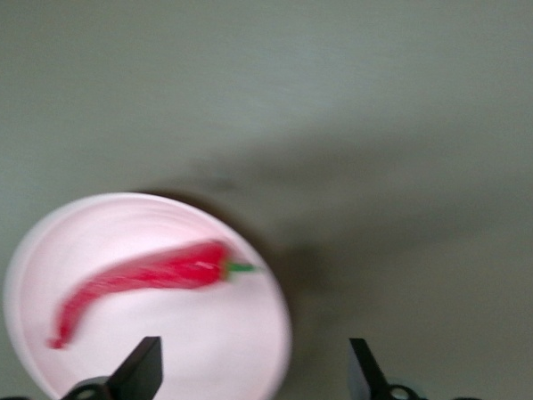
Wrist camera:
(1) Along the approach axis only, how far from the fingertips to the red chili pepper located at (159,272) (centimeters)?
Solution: About 6.9 cm.
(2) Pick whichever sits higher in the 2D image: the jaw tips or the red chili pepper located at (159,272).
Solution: The red chili pepper located at (159,272).
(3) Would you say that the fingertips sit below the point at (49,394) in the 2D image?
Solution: No.
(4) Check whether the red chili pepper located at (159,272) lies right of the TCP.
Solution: No.
